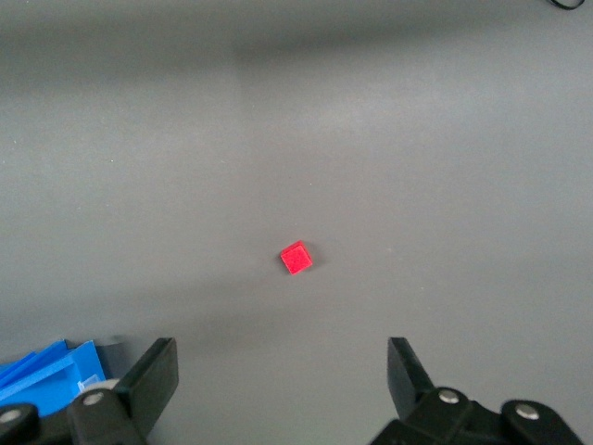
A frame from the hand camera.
Distance from camera to pixel (153, 114): does it exceed 10 in?
A) No
B) Yes
B) Yes
Where along the depth axis is pixel (58, 257), counting from the camera?
A) 23 in
B) 44 in
A) 23 in
Tell me the distance from the viewpoint to pixel (450, 158).
A) 22 in
B) 102 in
C) 220 in
D) 47 in
A) 22 in
What's the camera's distance to pixel (0, 120)?
A) 13 in
B) 21 in
B) 21 in
